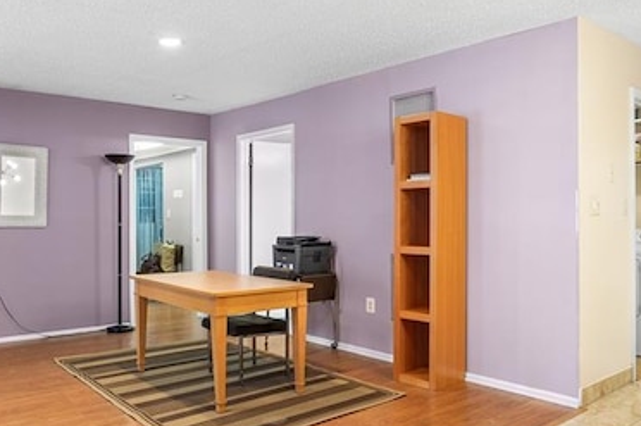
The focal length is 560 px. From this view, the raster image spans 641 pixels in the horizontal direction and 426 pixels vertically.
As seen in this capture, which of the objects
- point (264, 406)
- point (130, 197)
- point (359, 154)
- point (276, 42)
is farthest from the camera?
point (130, 197)

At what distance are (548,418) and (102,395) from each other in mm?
2772

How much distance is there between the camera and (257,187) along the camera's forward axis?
639 centimetres

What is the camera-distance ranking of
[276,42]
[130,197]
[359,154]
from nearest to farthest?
1. [276,42]
2. [359,154]
3. [130,197]

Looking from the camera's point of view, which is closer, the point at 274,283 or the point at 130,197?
the point at 274,283

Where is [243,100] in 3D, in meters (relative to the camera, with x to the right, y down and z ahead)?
(-0.82, -1.18, 5.94)

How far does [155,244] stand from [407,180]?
6.01m

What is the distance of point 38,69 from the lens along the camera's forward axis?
456 cm

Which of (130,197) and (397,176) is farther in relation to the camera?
(130,197)

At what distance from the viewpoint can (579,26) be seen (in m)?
3.58

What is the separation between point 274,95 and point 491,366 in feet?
10.8

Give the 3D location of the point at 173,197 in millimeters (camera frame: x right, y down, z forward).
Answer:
(-2328, -238, 8664)

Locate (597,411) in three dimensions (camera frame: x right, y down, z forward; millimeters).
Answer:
(1664, 1204, 3464)

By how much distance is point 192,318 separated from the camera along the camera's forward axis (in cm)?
645

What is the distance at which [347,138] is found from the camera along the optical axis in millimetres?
5038

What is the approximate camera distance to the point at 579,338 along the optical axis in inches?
139

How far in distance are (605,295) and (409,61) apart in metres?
2.22

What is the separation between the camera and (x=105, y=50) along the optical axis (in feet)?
13.4

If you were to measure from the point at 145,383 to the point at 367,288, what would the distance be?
6.58 ft

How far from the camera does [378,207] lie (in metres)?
4.76

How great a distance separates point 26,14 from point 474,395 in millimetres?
3722

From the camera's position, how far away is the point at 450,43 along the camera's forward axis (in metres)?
4.11

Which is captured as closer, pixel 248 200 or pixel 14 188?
pixel 14 188
